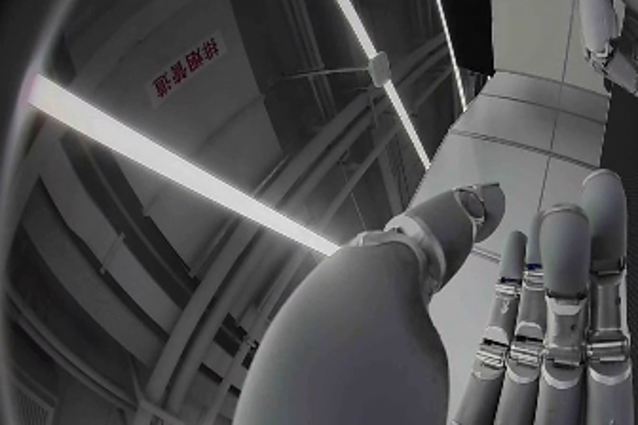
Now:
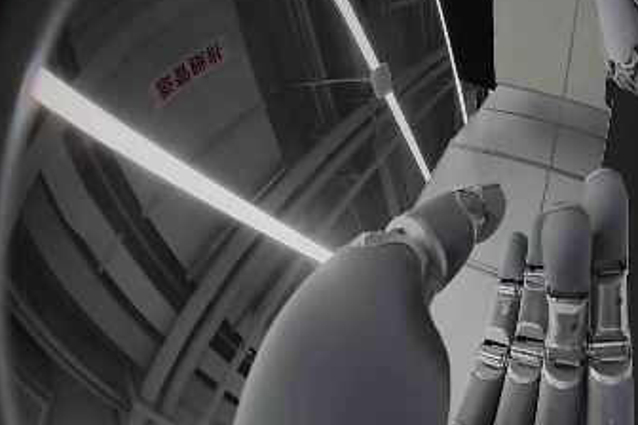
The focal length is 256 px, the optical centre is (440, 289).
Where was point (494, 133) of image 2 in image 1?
[494, 119]
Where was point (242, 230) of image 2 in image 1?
[243, 224]
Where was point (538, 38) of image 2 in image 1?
[536, 24]
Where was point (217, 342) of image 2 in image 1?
[221, 337]
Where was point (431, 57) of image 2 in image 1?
[429, 44]
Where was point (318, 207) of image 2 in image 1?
[318, 198]
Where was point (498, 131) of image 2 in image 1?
[497, 117]
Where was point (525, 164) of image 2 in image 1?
[524, 149]
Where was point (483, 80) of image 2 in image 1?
[482, 67]
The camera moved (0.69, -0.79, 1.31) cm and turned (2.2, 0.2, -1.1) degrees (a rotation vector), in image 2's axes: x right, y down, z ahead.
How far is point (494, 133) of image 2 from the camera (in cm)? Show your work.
Same point in image 1: (494, 119)
Lens distortion: too large to triangulate
Depth by eye ≈ 210.5 cm
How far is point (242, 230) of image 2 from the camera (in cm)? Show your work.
Same point in image 1: (243, 224)
Lens distortion: too large to triangulate
Depth by eye ≈ 170.4 cm
